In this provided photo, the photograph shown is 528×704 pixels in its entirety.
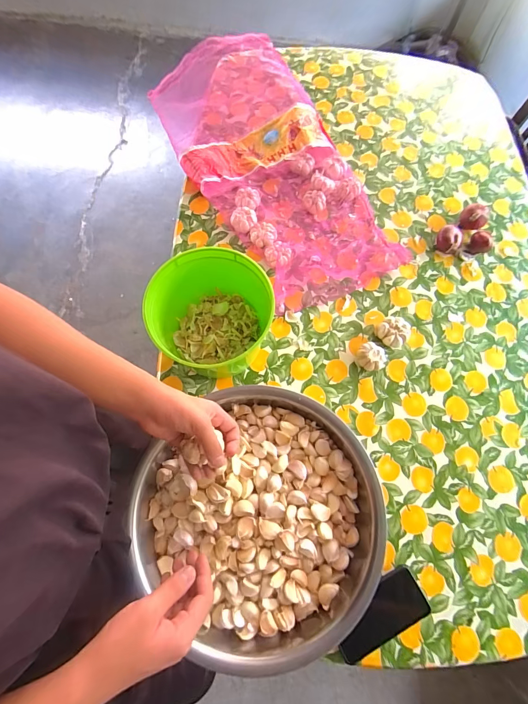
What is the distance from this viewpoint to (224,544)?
0.495 meters

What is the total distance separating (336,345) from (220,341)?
24.0 cm

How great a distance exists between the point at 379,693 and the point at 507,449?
3.378ft

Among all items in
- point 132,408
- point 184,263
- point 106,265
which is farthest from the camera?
point 106,265

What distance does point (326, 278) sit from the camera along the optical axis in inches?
29.45

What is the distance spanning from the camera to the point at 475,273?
30.44 inches

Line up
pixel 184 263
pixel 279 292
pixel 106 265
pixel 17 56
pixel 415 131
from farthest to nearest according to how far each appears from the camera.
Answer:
pixel 17 56 > pixel 106 265 > pixel 415 131 > pixel 279 292 > pixel 184 263

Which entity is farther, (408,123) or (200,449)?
(408,123)

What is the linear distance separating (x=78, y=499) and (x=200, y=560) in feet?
0.581

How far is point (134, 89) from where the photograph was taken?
6.000 feet

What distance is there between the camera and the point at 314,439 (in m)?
0.562

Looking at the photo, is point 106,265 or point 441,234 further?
point 106,265

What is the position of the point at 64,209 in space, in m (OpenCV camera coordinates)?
(-0.926, -0.663, 1.575)

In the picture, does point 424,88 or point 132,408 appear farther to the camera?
point 424,88

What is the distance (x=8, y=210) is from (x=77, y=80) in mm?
843

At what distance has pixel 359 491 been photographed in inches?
21.71

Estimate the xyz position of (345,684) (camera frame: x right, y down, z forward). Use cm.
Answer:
(26.5, 108.7, 111.0)

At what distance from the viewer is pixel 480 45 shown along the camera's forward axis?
1.824 metres

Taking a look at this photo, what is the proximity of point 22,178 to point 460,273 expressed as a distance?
189.9 centimetres

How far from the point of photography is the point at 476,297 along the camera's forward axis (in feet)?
2.469

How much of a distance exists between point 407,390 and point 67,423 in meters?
0.593

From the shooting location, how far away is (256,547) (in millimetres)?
504

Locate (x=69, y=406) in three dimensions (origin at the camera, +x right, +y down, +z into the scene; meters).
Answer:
(-0.190, 0.053, 0.331)
